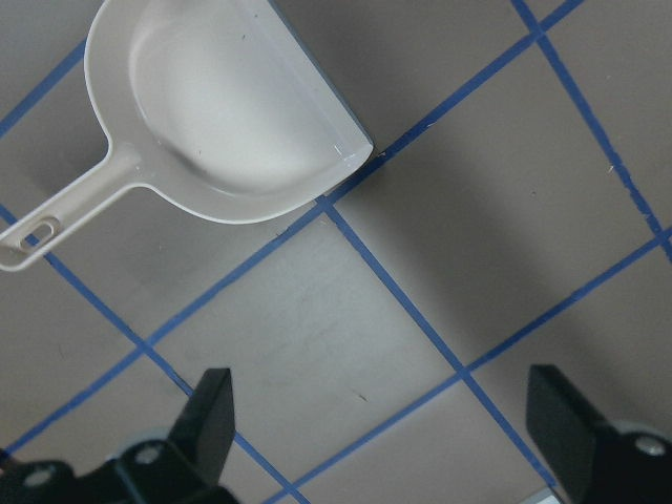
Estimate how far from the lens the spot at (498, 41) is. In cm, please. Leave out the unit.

42.6

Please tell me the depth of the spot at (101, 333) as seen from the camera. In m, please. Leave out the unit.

0.496

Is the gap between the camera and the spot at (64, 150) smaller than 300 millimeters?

no

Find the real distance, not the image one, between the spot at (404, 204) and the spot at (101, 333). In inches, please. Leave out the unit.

13.0

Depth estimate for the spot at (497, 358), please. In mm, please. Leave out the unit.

518

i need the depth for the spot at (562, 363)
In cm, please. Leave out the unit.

52.3

